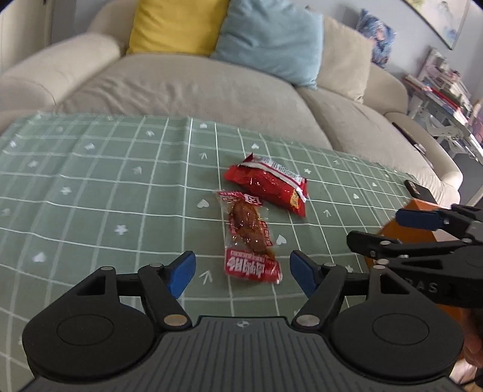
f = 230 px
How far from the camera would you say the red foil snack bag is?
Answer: roughly 30.4 centimetres
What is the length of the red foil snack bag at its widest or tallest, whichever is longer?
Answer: roughly 12.3 centimetres
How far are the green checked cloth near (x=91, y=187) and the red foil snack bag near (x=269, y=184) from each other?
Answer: roughly 24.1 centimetres
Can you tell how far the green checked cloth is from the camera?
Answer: roughly 24.4 centimetres
